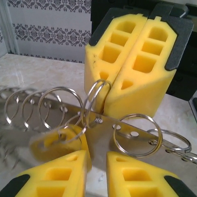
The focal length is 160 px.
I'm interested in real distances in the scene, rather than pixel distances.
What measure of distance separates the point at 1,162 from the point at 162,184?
33.0 cm

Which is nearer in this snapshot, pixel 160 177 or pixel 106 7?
pixel 160 177

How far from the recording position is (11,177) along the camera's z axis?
279 mm

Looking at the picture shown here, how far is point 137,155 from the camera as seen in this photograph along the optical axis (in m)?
0.09

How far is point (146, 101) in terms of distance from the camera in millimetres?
86

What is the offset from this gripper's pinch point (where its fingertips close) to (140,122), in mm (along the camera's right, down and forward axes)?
(105, 26, 311)

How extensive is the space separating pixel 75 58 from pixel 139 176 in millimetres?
700

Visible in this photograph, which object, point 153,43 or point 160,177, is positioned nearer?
point 160,177

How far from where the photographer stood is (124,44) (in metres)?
0.10

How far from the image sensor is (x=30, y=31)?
0.70 meters

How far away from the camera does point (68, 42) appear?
0.69 meters

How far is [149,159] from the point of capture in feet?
0.31

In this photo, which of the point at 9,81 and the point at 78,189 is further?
the point at 9,81

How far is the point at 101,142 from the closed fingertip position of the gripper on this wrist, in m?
0.01

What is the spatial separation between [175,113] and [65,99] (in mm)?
306

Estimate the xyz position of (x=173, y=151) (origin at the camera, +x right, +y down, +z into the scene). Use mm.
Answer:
(42, 29, 90)

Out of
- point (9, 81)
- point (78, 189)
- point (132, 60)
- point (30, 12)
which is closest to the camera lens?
point (78, 189)

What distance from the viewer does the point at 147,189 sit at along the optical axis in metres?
0.06

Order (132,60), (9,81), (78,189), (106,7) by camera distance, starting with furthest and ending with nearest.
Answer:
(9,81) > (106,7) > (132,60) > (78,189)

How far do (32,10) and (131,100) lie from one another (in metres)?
0.72

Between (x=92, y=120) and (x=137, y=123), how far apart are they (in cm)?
33.7

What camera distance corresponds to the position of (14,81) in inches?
20.56

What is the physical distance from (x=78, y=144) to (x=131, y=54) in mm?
58

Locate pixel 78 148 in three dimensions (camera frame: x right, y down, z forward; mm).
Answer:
(-12, 29, 94)

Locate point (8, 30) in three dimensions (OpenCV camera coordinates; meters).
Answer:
(-0.393, -0.298, 0.697)

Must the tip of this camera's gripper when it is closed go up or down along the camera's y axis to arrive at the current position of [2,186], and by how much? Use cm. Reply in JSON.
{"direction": "down", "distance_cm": 11.5}

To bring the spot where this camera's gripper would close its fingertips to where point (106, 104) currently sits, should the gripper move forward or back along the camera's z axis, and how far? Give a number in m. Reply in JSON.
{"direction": "back", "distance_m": 0.017}
